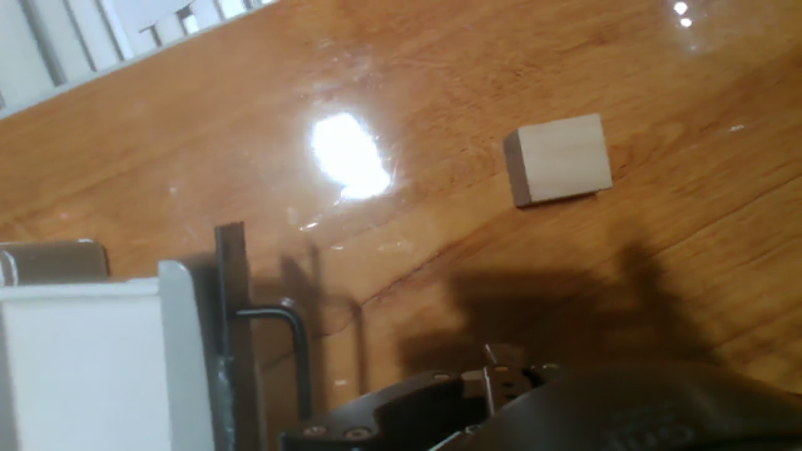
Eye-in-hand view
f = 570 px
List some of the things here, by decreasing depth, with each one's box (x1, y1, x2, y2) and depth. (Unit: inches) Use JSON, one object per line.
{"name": "wooden block", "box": [504, 114, 613, 207], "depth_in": 13.5}
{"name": "white plastic box", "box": [0, 262, 223, 451], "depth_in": 10.9}

